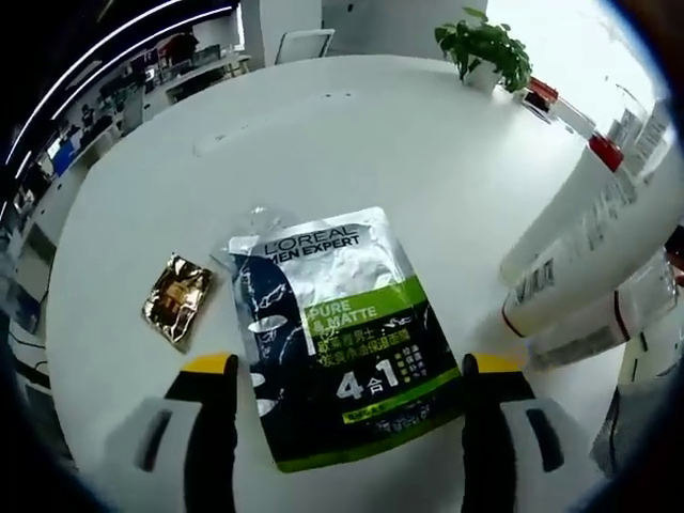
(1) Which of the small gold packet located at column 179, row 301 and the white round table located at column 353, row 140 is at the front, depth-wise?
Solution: small gold packet
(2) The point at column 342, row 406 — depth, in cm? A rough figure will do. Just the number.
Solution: 10
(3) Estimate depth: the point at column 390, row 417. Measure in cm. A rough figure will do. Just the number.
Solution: 10
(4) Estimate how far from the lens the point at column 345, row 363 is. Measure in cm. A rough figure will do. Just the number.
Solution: 11
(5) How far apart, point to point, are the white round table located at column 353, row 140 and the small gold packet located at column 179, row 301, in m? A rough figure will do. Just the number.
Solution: 0.24
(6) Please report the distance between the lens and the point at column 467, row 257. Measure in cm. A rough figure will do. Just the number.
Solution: 16
